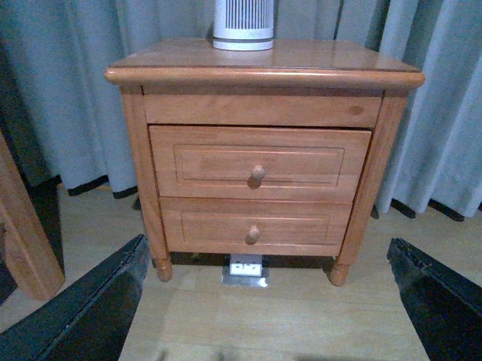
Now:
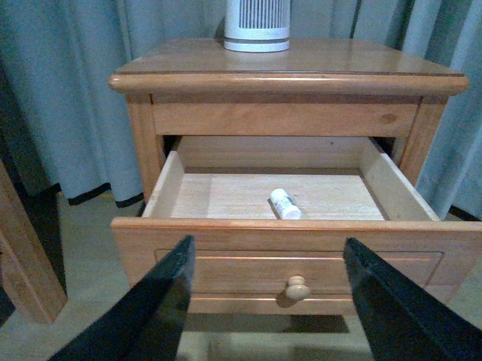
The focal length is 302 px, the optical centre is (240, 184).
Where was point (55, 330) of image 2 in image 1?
hidden
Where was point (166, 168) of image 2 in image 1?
moved
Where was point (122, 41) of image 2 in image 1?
[122, 43]
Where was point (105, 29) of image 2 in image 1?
[105, 31]
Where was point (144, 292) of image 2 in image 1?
on the gripper
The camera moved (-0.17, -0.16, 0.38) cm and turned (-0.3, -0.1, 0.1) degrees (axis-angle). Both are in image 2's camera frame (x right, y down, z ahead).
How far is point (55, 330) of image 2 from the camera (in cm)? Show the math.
Match in image 1: hidden, so can't triangulate
Depth ≈ 58.7 cm
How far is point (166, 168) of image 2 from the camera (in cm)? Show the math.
Match in image 1: it moved, so can't triangulate
Depth ≈ 41.2 cm
